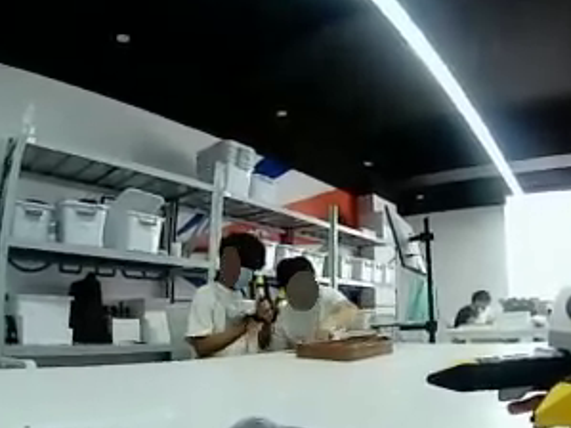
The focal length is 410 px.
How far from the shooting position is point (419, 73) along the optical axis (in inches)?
125.51

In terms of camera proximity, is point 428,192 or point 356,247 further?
point 428,192

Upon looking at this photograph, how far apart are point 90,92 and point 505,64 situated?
3389mm

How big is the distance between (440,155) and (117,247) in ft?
12.961

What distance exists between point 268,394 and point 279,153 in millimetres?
3892

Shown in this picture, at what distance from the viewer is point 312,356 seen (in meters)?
1.434

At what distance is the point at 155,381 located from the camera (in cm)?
90.1

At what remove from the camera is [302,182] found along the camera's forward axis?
15.854ft

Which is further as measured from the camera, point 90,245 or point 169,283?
point 169,283

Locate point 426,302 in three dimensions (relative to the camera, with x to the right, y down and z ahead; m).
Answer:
(0.826, 0.513, 2.227)

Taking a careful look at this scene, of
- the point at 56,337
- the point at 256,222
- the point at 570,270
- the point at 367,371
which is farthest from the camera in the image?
the point at 570,270

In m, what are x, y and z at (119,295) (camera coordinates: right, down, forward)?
(-1.281, 0.563, 2.854)

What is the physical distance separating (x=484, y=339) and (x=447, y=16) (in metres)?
2.576

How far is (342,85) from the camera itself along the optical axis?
11.186 feet

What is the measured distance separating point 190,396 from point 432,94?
349.4 centimetres

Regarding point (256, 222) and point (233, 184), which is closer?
point (233, 184)

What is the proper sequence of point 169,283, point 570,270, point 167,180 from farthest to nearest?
1. point 570,270
2. point 169,283
3. point 167,180

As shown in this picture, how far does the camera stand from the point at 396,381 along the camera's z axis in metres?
0.902

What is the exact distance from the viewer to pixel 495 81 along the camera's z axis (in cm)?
316.5

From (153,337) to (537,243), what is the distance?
5.306m

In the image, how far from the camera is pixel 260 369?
1140 mm

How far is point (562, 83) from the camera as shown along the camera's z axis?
2952mm

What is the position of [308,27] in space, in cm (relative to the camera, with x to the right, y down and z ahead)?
(11.6, -135.4, 271.2)
